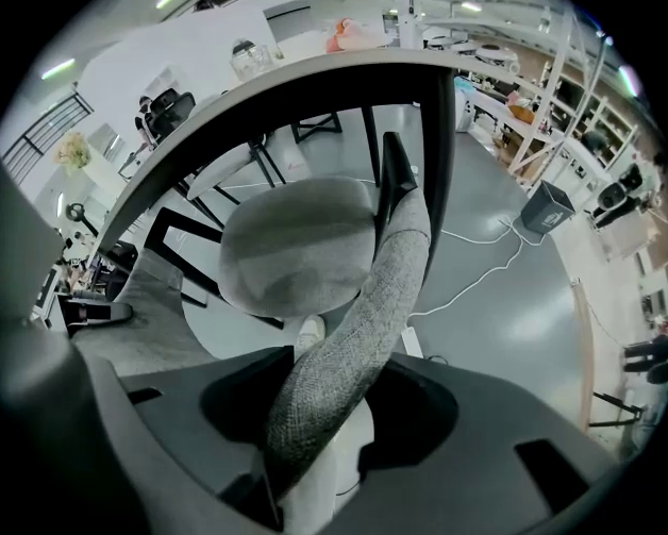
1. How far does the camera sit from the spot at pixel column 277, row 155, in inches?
53 in.
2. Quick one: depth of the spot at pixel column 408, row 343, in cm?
58 cm.
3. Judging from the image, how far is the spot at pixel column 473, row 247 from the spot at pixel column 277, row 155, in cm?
176 cm.
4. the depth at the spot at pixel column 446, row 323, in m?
0.59 m.
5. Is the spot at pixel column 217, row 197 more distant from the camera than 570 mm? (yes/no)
Yes.
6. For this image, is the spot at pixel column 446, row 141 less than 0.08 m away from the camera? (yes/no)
No.
